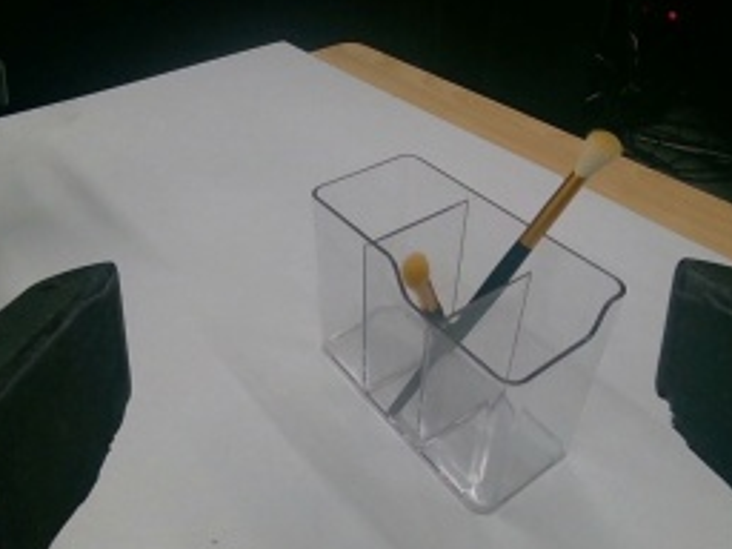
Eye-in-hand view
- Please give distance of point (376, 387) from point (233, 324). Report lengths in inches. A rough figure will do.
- 4in
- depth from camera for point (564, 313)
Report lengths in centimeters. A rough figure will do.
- 26cm
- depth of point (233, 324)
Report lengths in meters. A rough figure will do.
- 0.36m
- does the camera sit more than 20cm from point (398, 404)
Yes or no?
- yes
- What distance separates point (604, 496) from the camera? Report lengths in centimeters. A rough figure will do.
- 28cm
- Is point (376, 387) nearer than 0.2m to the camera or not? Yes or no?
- no
